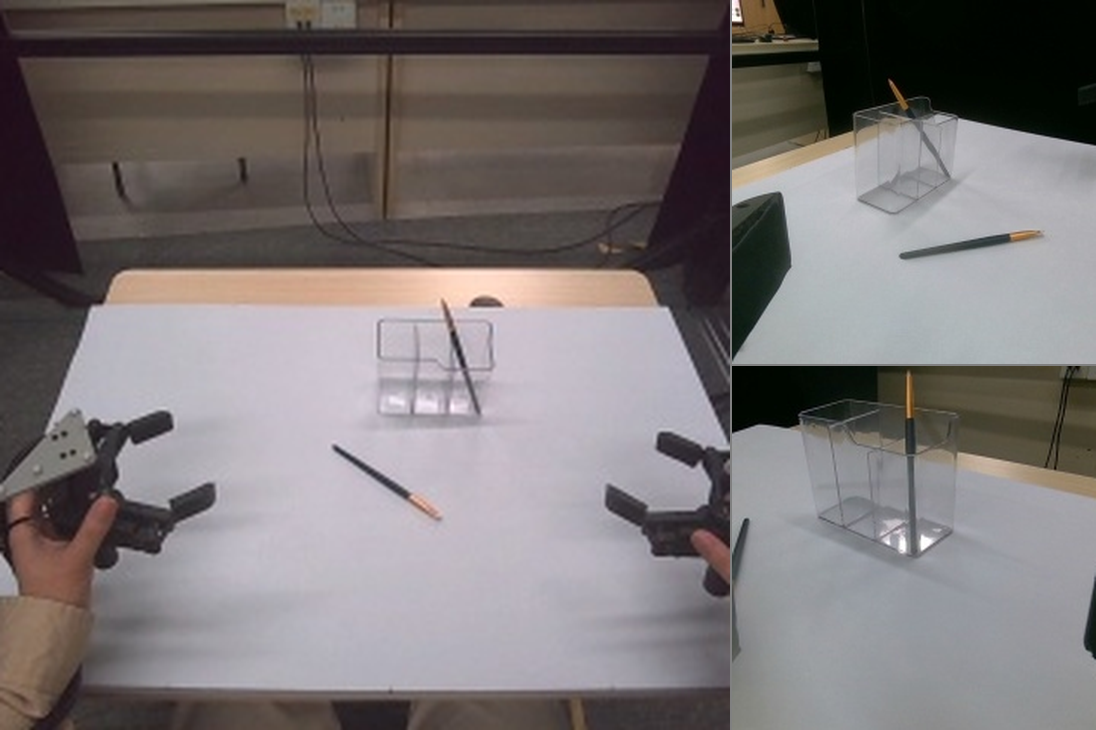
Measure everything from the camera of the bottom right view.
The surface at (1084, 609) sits 24.9 cm from the camera.
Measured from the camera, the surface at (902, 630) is 23.5 cm away.
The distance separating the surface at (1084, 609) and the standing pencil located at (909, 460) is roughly 14.8 cm.
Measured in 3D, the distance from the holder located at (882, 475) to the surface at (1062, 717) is 18.9 cm.
